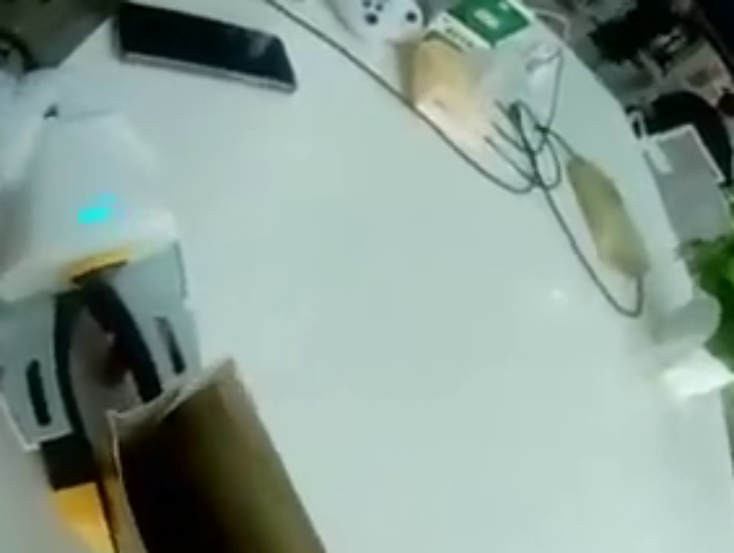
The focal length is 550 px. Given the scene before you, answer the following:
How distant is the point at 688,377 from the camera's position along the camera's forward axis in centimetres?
73.4

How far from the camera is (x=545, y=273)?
627 mm

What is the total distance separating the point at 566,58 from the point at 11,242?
156.5cm

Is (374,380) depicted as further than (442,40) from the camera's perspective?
No

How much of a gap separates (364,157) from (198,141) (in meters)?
0.170

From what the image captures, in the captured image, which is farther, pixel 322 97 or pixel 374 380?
pixel 322 97

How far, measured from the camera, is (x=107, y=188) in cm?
16.4

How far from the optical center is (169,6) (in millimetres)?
442

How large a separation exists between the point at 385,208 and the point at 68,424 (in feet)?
1.102

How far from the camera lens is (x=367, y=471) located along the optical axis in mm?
335

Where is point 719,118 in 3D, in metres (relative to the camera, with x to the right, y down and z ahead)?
(2.257, -1.065, 2.901)

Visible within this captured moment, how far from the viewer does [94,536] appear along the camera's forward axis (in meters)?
0.196

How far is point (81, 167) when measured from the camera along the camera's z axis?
16.0 cm

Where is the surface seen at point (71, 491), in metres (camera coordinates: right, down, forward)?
(-0.122, 0.088, 0.192)

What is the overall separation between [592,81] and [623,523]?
1.344 metres

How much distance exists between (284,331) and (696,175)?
3.439 metres

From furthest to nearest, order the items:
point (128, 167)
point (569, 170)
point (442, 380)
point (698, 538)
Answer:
1. point (569, 170)
2. point (698, 538)
3. point (442, 380)
4. point (128, 167)

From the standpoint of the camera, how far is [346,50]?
589mm

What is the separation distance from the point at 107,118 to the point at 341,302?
241 millimetres

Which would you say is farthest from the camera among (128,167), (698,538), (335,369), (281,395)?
(698,538)

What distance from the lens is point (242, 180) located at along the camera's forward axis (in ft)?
1.273

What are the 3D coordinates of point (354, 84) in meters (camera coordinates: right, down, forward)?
(-0.010, -0.204, 0.561)

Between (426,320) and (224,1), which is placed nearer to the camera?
(426,320)
